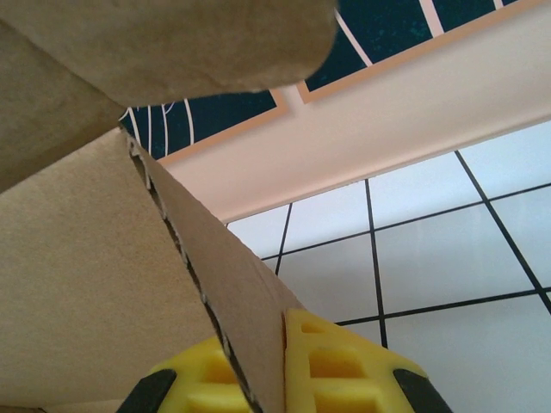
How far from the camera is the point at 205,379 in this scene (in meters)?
0.065

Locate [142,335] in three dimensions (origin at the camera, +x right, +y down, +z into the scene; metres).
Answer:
(-0.055, 0.052, 0.140)

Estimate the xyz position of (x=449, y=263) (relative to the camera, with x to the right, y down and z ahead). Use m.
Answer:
(0.133, 0.041, 0.258)

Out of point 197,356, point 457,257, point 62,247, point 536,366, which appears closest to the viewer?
point 197,356

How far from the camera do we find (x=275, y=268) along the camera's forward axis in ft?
1.148

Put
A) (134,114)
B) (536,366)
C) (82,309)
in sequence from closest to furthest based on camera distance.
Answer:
(82,309) → (536,366) → (134,114)

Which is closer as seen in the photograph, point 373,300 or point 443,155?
point 373,300

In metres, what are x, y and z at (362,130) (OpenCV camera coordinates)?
(0.105, -0.097, 0.413)

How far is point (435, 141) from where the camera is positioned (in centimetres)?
40.2

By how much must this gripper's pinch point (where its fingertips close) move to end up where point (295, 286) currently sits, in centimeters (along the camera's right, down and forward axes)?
(1.7, 3.6, 22.3)

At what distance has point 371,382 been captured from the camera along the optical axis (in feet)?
0.195

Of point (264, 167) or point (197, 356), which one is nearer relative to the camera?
point (197, 356)

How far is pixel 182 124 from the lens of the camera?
451 millimetres

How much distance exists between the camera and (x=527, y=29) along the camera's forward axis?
1.081ft

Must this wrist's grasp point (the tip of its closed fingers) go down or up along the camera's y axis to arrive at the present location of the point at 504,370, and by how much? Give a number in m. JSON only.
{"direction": "down", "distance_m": 0.054}

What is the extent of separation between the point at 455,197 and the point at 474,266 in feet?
0.284

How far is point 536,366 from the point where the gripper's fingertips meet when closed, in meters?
0.171

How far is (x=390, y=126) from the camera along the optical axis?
0.404 metres

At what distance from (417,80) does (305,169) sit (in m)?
0.169

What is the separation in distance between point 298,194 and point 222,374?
0.410 metres

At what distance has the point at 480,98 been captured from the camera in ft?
1.213

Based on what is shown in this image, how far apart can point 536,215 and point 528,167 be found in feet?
0.214

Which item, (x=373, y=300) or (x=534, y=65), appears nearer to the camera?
(x=373, y=300)

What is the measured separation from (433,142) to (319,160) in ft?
0.452

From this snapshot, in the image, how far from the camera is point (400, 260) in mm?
283

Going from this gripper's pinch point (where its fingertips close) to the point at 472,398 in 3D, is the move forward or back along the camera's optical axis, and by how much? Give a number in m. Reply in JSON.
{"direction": "forward", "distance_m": 0.090}

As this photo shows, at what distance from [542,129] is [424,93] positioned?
11.8cm
